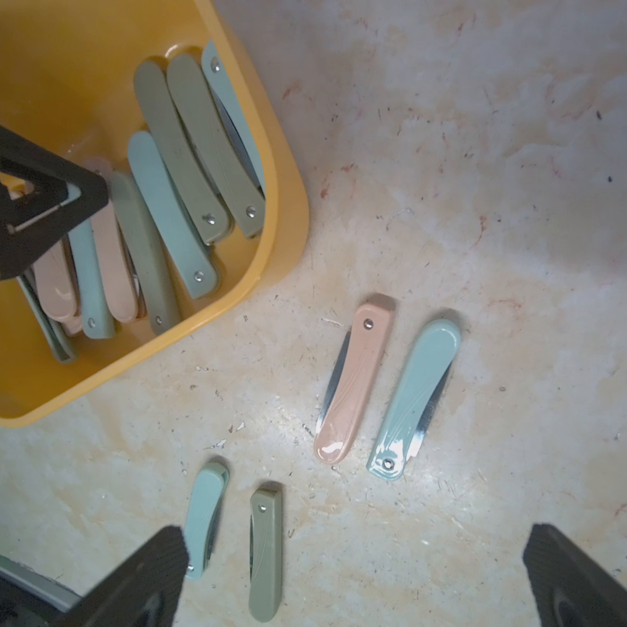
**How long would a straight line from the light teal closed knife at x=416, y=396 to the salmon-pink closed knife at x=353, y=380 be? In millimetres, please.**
Measured in 3D, the distance from the light teal closed knife at x=416, y=396 to the salmon-pink closed knife at x=353, y=380 is 37 mm.

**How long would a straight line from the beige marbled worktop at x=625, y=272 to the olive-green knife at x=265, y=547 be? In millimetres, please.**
Measured in 3D, the distance from the beige marbled worktop at x=625, y=272 to the olive-green knife at x=265, y=547 is 270 mm.

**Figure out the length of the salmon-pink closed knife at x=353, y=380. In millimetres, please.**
The estimated length of the salmon-pink closed knife at x=353, y=380 is 99 mm.

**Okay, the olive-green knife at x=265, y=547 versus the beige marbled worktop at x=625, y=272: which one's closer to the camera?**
Comparing how far the olive-green knife at x=265, y=547 and the beige marbled worktop at x=625, y=272 are from the camera, the nearer is the beige marbled worktop.

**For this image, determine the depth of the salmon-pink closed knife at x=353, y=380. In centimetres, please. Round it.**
Measured from the camera, the salmon-pink closed knife at x=353, y=380 is 21 cm away.

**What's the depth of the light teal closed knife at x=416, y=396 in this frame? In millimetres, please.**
In camera coordinates, the light teal closed knife at x=416, y=396 has a depth of 199 mm.

